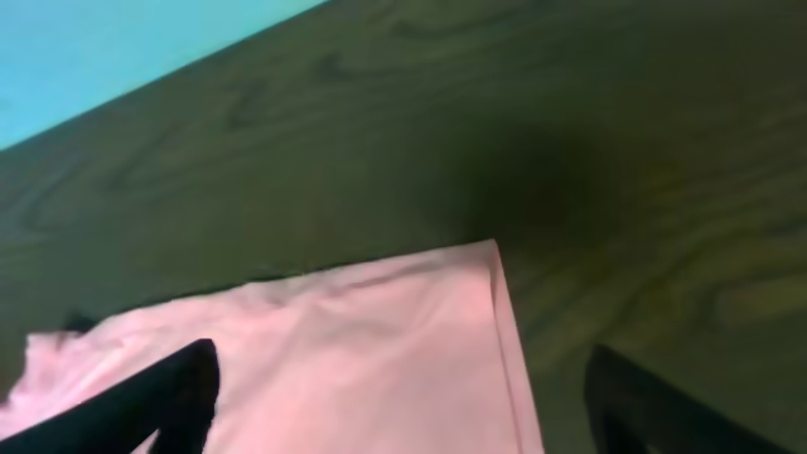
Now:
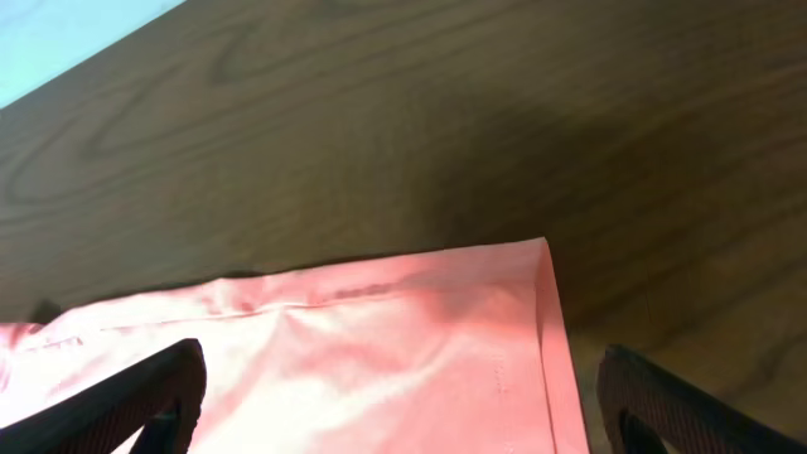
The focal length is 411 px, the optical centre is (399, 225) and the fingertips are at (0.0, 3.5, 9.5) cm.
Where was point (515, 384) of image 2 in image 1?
[479, 336]
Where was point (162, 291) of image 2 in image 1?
[197, 296]
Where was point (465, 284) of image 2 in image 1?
[442, 273]
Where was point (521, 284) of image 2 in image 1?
[480, 270]
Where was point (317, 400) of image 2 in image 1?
[338, 363]
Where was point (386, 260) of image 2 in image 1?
[384, 260]
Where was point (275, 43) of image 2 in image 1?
[285, 98]
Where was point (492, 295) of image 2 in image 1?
[461, 279]
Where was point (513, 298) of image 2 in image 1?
[475, 280]
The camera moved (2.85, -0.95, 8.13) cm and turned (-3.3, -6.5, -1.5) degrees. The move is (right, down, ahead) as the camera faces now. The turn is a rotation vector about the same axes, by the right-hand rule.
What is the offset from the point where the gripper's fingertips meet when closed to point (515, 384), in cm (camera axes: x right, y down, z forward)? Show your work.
Match in image 1: (479, 336)
Lens distortion: small
Without the rotation = (479, 336) rotated by (3.3, 6.5, 1.5) degrees = (524, 316)
Shift in y = 316 - 384 = -68 px
Pixels from centre = 316 - 225 = 91 px
Depth = (focal length * move down - pixels from centre * move ahead) / shift = (411 * (-0.95) - 91 * 8.13) / (-68) = (-390.45 - 739.83) / (-68) = -1130.28 / (-68) = 16.6 cm
Right of the camera = (x - centre x) * depth / focal length = (515 - 399) * 16.6 / 411 = 4.7 cm
Down from the camera = (y - centre y) * depth / focal length = (384 - 225) * 16.6 / 411 = 6.4 cm
Offset = (right, down, depth) - fingertips = (4.7, 6.4, 16.6) - (0.0, 3.5, 9.5) = (4.7, 2.9, 7.1) cm
Between the fingers? no
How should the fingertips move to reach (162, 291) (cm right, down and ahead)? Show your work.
Match in image 1: (197, 296)
Lens distortion: small
Without the rotation = (197, 296) rotated by (3.3, 6.5, 1.5) degrees = (252, 265)
Shift in x = 252 - 162 = 90 px
Pixels from centre = 252 - 399 = -147 px
Depth = (focal length * move right - pixels from centre * move ahead) / shift = (411 * 2.85 - (-147) * 8.13) / 90 = (1171.35 - (-1195.11)) / 90 = 2366.46 / 90 = 26.3 cm
Right of the camera ~ -15.4 cm
Down from the camera ~ 4.3 cm
Offset = (right, down, depth) - fingertips = (-15.4, 4.3, 26.3) - (0.0, 3.5, 9.5) = (-15.4, 0.8, 16.8) cm
Between the fingers? no
